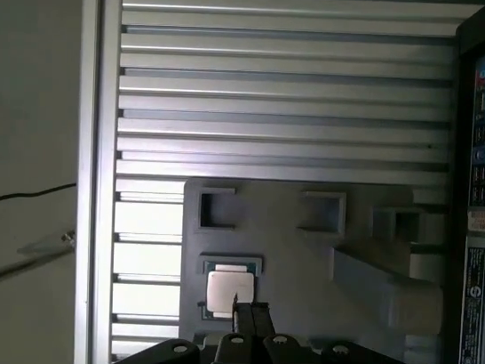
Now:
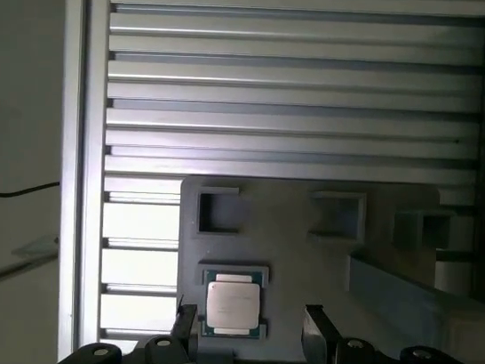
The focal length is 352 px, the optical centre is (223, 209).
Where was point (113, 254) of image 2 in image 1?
[123, 248]
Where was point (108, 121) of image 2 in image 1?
[120, 129]
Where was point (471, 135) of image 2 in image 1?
[441, 141]
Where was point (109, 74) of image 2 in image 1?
[120, 87]
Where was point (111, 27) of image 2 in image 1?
[122, 45]
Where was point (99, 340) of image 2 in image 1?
[111, 324]
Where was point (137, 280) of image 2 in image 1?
[145, 271]
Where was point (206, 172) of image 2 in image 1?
[207, 174]
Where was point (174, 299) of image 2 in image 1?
[178, 287]
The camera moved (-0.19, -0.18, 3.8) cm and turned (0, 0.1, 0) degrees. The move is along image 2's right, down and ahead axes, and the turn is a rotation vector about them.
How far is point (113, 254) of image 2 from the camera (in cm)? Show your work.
In image 1: (123, 248)
Lens distortion: small
With the camera's turn undone = (123, 248) rotated by (0, -0.1, 0) degrees = (122, 248)
Shift in x = 122 - 113 = 9 px, too small to triangulate
Depth: about 30.1 cm
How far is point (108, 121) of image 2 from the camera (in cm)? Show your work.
In image 1: (120, 129)
Lens distortion: small
With the camera's turn undone = (120, 129) rotated by (0, -0.1, 0) degrees = (119, 129)
Shift in x = 119 - 108 = 11 px
Pixels from centre = 119 - 223 = -104 px
Depth = (focal length * move right - pixels from centre * move ahead) / shift = (352 * (-0.19) - (-104) * 3.8) / 11 = (-66.88 - (-395.2)) / 11 = 328.32 / 11 = 29.8 cm
